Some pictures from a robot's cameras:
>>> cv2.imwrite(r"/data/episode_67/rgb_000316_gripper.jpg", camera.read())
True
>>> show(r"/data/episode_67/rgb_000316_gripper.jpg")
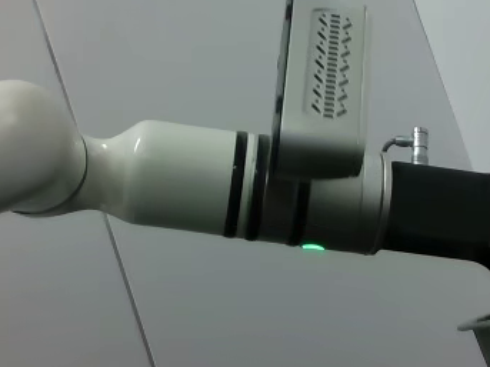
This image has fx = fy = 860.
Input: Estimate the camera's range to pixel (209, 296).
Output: around 75.6 centimeters
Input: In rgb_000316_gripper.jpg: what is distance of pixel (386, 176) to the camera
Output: around 42.3 centimeters
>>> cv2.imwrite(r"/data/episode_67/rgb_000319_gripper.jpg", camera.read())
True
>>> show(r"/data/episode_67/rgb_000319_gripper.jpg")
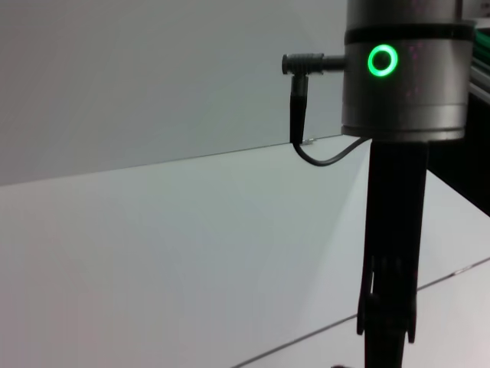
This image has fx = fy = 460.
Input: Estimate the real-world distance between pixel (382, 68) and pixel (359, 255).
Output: around 48.0 centimeters
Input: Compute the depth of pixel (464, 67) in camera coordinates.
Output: around 22.6 centimeters
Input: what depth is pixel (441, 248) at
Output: around 72.5 centimeters
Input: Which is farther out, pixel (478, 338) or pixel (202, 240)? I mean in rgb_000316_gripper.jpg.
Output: pixel (202, 240)
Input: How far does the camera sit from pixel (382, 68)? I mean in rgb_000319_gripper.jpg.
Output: around 22.8 centimeters
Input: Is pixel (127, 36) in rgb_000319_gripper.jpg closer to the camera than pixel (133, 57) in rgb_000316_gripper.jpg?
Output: yes
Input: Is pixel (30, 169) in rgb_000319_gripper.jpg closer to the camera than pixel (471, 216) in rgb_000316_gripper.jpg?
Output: no
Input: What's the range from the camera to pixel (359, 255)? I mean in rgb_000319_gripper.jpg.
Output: around 67.1 centimeters
